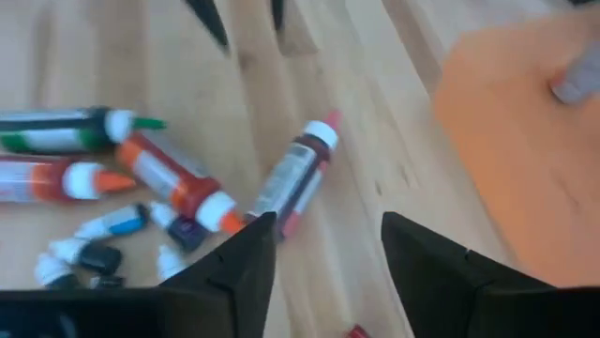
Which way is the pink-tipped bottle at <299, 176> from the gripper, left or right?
left
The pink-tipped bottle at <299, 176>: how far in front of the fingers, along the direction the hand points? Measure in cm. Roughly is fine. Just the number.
11
